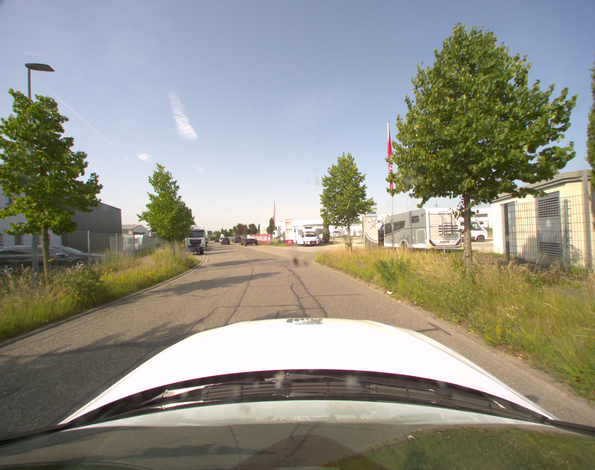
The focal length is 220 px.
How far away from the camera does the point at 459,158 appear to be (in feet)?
12.9

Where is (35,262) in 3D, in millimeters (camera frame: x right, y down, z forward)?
(-9602, 1020, 8014)

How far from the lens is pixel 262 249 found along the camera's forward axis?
31.4 m

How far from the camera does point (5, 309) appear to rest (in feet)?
15.7

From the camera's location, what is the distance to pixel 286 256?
18209 millimetres

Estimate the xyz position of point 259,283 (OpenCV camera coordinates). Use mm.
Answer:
(-1405, 1652, 7481)

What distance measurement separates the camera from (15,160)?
4.88m

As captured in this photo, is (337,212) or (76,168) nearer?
(76,168)

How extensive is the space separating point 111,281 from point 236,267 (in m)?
5.46

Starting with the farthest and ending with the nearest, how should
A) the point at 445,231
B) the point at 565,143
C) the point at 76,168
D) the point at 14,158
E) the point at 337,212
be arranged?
the point at 445,231
the point at 337,212
the point at 76,168
the point at 14,158
the point at 565,143

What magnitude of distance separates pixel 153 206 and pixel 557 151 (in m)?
14.2

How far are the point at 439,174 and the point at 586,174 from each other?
4.13 meters

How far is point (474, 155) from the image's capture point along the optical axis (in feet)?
12.1

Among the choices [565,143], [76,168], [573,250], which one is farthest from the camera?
[573,250]

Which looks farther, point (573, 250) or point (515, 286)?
point (573, 250)

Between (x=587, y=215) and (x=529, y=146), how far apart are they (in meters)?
5.16

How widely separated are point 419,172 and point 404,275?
256 centimetres

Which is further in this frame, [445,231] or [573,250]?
[445,231]

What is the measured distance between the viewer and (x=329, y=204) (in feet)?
37.4

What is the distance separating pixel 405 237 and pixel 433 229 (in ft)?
7.74

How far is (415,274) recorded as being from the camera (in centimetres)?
502

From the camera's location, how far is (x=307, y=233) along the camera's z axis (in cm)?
3084

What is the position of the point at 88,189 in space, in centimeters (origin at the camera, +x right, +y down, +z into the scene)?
(-566, -115, 591)
